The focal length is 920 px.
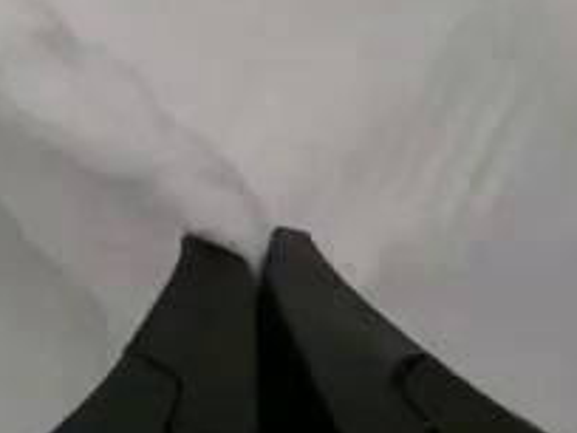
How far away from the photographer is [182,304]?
0.083 metres

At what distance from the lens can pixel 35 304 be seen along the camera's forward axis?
33.4 cm

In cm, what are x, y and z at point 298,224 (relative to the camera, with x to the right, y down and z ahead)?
(0.2, 0.2, 32.4)

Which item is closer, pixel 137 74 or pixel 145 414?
pixel 145 414

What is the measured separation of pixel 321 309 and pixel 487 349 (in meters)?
0.252

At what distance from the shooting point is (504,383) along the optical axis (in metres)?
0.326

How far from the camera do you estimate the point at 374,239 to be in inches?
12.76

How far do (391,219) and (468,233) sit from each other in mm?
26

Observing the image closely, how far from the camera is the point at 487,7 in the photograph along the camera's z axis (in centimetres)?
32.3

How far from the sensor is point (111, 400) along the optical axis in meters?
0.067

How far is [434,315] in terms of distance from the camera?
1.066 ft

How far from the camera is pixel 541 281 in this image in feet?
1.068

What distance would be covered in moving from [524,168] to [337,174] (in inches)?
2.46

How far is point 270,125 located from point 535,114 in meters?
0.090

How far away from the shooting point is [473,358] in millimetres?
325

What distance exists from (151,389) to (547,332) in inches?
10.87

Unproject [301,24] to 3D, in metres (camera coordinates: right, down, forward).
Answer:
(0.004, -0.068, 0.323)

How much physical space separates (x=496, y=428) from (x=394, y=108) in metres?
0.264

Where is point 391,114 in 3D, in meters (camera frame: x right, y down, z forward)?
(0.035, -0.036, 0.323)
